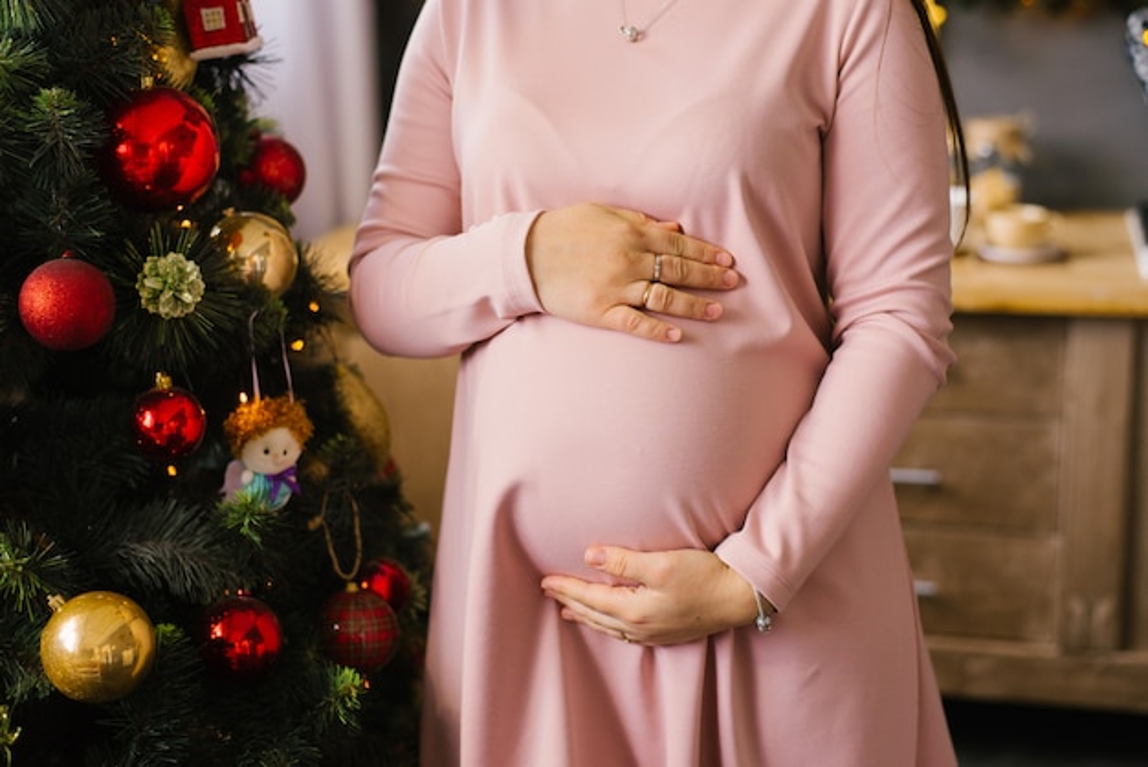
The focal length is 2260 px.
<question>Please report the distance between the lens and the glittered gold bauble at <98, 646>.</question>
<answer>64.2 in.</answer>
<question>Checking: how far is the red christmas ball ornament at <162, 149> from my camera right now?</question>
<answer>66.6 in.</answer>
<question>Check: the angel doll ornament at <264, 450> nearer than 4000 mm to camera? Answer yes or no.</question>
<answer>Yes.</answer>
